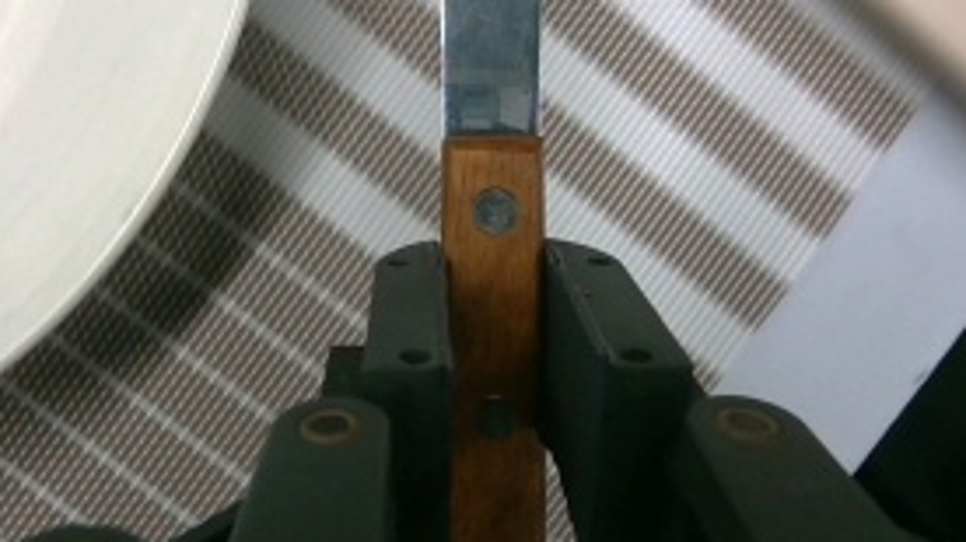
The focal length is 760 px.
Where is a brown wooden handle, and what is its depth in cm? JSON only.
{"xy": [488, 166], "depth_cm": 9.0}
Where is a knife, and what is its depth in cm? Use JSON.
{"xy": [484, 312], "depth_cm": 9.1}
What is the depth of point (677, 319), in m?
0.15
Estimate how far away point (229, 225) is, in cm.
15.0
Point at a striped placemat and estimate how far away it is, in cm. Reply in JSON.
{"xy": [726, 99], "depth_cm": 15.3}
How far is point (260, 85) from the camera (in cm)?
14.9
